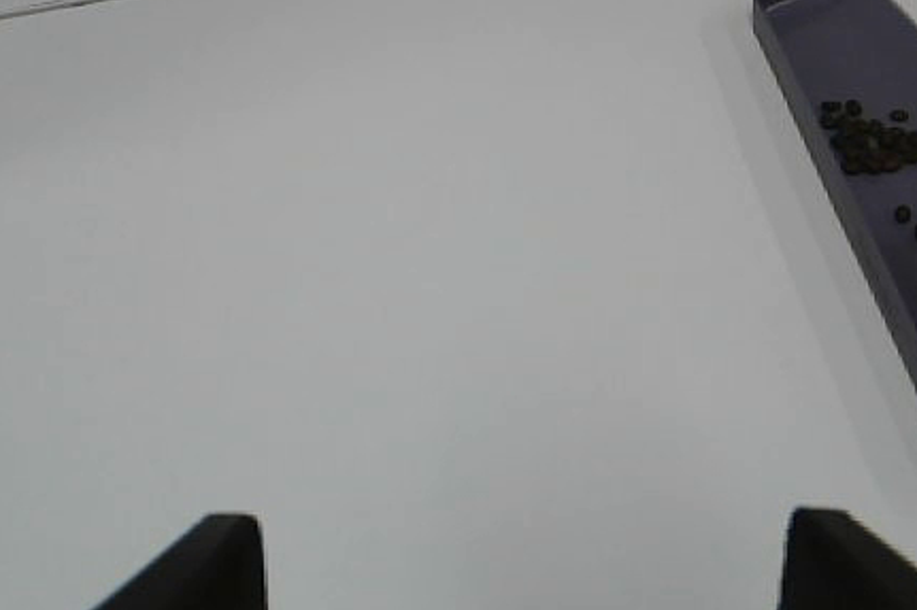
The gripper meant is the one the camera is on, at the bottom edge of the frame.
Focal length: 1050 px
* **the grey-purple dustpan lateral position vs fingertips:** 19.3 cm right
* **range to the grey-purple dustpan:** 50.7 cm
